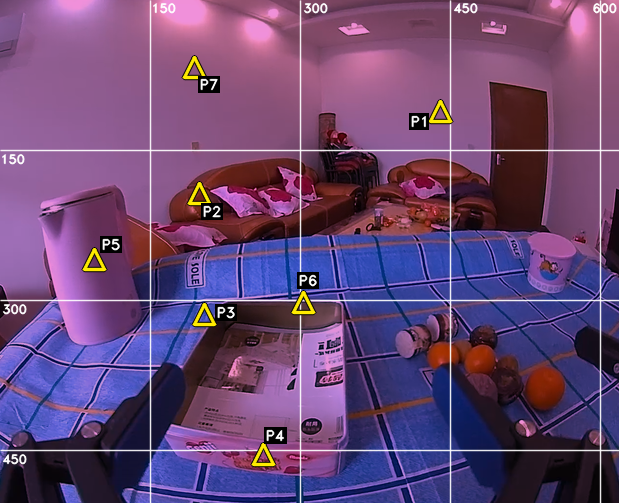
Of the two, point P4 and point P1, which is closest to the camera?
Point P4 is nearer.

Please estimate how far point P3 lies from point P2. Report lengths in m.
Close to 2.20m.

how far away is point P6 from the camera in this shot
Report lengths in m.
About 0.35m.

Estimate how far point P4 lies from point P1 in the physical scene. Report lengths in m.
They're about 4.50m apart.

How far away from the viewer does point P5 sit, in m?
0.33m from the camera.

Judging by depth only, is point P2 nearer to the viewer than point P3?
No.

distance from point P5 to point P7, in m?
They're about 2.85m apart.

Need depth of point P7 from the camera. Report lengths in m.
I'd estimate 2.35m.

